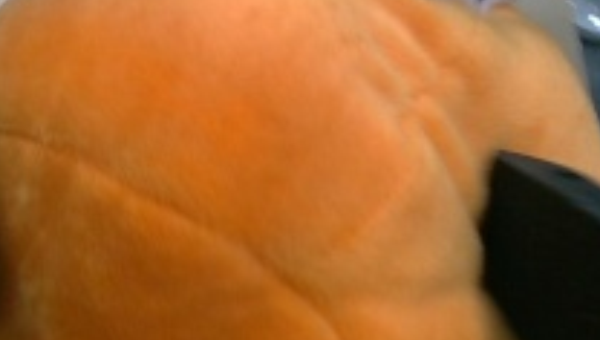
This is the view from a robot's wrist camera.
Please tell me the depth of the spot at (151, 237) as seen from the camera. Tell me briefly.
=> Roughly 0.072 meters from the viewpoint.
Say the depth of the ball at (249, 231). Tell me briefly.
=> That's 0.073 meters.
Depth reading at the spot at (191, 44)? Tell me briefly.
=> Looks like 0.074 meters.
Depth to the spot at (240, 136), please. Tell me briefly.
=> The depth is 0.073 meters.
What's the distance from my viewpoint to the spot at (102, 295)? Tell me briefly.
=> It's about 0.074 meters away.
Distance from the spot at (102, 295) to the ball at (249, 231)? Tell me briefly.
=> About 0.020 meters.
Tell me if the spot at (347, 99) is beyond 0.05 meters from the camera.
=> Yes
